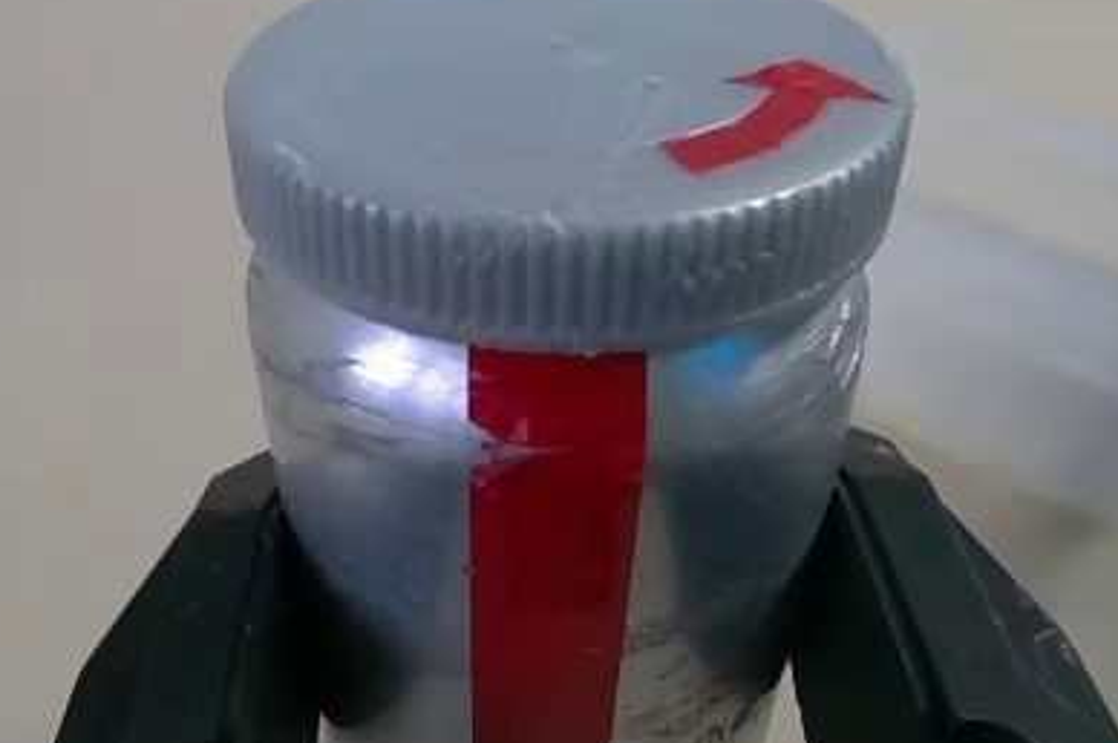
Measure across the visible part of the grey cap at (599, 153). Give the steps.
Actual span ≈ 4.5 cm
Opposite edges: (230, 137), (897, 166)
Span in pixels = √((897 - 230)² + (166 - 137)²) = 668 px
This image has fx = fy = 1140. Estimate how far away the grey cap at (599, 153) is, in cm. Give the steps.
Depth = focal length × actual span / span in pixels = 1140 × 4.5 / 668 = 7.7 cm
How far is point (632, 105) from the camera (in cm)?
7.8
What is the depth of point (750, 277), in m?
0.071
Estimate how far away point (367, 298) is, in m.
0.072
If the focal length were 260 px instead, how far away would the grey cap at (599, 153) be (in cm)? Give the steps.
Depth = focal length × actual span / span in pixels = 260 × 4.5 / 668 = 1.8 cm
